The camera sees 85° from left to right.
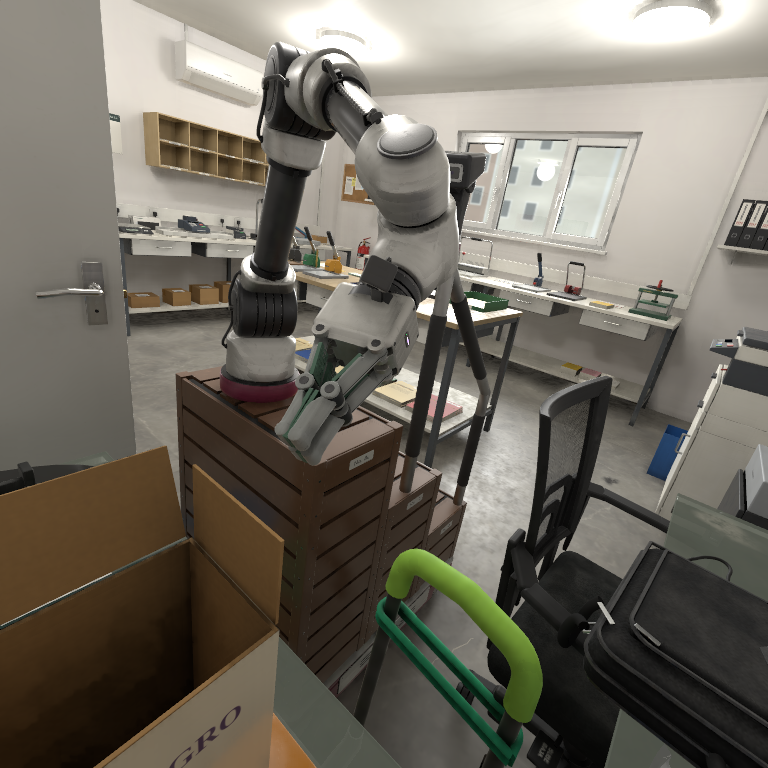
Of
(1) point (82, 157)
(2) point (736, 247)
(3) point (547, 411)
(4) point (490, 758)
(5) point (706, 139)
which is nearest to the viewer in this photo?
(4) point (490, 758)

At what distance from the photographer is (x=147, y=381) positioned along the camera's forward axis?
2.889 meters

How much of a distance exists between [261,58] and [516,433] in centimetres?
452.7

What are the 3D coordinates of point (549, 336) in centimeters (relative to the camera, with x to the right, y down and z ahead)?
(170.7, -49.0, 433.2)

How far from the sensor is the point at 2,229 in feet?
2.798

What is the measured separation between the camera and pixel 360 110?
43.0cm

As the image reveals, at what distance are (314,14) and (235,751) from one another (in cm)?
419.1

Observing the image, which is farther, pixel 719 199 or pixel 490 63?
pixel 490 63

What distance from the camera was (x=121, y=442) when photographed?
3.850 feet

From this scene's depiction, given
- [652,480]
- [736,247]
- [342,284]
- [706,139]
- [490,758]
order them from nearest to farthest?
1. [342,284]
2. [490,758]
3. [652,480]
4. [736,247]
5. [706,139]

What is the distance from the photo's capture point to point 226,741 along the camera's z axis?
0.890ft

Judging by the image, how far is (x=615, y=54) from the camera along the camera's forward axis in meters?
3.036

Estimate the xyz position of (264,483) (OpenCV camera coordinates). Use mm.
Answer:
(-242, 202, 852)

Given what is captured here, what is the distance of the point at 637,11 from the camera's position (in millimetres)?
2457

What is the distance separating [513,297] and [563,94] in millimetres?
1903

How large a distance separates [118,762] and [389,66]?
16.271 feet

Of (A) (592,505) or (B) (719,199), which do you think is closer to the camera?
(A) (592,505)

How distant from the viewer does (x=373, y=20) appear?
3101mm

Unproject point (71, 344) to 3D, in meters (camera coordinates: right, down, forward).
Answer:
(-0.749, -0.095, 1.007)

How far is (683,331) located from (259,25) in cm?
442.7

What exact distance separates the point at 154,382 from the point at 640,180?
421.1 cm

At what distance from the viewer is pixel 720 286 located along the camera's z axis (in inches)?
133.87

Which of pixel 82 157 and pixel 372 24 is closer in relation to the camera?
pixel 82 157
